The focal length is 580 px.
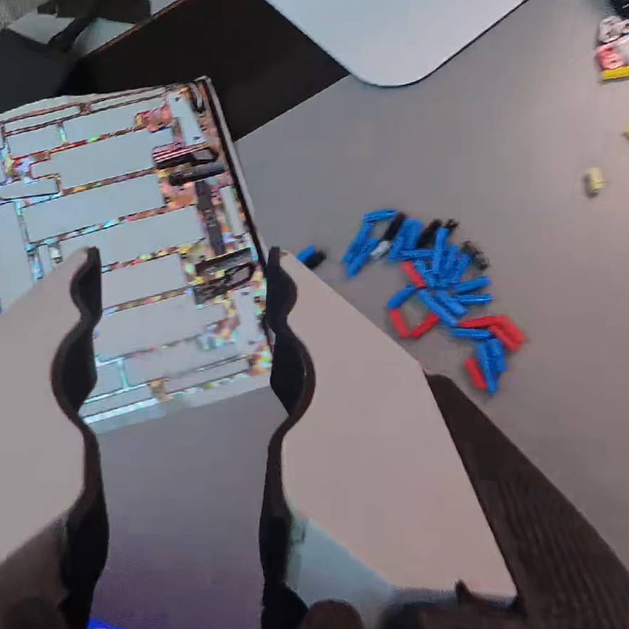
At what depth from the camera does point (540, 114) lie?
34.4 centimetres

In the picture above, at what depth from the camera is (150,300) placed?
0.31m

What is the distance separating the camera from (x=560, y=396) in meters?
0.30

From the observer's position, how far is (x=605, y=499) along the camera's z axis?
0.29 metres

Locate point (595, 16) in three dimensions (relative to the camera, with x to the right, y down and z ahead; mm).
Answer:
(146, -166, 361)

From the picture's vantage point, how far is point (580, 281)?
0.32 metres

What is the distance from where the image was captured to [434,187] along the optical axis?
1.091 ft

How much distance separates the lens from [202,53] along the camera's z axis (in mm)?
361

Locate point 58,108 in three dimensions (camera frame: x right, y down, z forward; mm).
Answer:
(-157, -126, 321)

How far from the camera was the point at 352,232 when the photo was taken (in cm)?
32.5

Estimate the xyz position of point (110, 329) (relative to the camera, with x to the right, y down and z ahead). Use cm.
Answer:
(-11.7, 0.8, 30.3)

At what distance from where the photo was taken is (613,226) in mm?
325
